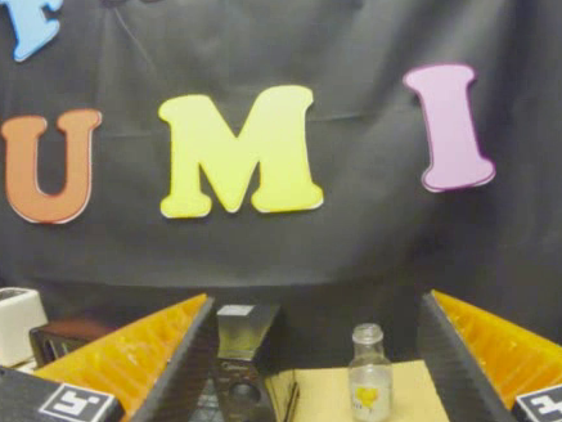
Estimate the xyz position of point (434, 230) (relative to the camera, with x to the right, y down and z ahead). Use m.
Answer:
(0.318, 0.056, 0.828)

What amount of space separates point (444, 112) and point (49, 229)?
98.1 centimetres

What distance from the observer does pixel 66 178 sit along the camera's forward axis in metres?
0.91

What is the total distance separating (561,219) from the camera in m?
0.77

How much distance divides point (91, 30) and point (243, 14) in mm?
420

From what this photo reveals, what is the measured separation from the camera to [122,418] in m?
0.08

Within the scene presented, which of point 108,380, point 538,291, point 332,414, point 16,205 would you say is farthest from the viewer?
point 16,205

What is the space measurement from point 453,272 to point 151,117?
2.547 feet

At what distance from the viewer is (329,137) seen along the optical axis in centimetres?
85.9

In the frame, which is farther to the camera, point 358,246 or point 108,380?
point 358,246

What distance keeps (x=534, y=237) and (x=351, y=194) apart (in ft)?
1.40

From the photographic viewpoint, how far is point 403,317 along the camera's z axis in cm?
84.0

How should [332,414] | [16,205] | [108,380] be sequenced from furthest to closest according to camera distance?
[16,205], [332,414], [108,380]

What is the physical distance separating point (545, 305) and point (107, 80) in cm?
119.6

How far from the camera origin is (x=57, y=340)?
536 mm

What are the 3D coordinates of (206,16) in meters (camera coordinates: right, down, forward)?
(-0.192, -0.527, 0.888)

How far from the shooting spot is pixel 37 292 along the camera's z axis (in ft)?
2.97

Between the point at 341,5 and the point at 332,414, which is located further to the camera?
the point at 341,5

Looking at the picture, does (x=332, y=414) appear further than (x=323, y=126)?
No

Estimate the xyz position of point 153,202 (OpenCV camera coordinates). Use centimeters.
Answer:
(-28.3, -1.4, 89.1)

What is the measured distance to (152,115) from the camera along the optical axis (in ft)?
2.93

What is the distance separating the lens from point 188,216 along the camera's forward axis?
2.901 ft

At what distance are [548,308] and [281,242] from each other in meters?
0.63
